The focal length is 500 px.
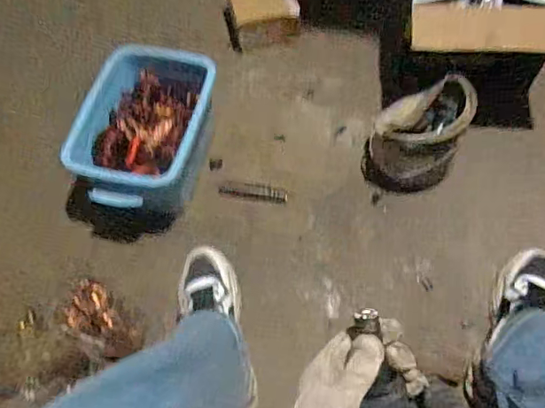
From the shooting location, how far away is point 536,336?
0.631 m

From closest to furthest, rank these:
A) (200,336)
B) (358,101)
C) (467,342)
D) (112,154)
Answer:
(200,336) < (467,342) < (112,154) < (358,101)

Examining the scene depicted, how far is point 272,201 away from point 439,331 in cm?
36.2

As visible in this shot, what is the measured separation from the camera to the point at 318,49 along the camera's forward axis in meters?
1.043

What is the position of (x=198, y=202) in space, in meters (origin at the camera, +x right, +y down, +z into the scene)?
(-0.136, -0.003, 0.921)

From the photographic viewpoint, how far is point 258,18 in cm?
102.0

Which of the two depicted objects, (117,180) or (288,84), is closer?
(117,180)

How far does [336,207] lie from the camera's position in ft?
2.942

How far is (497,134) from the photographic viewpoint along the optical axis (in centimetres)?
90.8

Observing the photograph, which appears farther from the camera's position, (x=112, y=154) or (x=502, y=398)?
(x=112, y=154)

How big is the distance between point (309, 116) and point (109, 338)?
1.798ft

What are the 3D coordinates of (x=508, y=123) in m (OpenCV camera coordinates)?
(0.443, -0.151, 0.918)

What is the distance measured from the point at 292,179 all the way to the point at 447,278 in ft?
1.067

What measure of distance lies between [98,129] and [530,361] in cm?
74.3

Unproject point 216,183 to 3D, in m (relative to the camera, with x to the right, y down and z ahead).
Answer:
(-0.104, -0.038, 0.936)

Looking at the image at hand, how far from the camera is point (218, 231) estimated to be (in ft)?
2.956

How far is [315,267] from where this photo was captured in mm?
851

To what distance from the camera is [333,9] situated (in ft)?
3.355

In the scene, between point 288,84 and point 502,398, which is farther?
point 288,84

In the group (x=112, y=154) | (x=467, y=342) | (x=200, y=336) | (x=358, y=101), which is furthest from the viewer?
(x=358, y=101)

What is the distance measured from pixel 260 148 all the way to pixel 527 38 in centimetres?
49.6

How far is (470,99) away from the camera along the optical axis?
784 millimetres

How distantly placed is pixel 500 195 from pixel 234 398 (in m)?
0.583
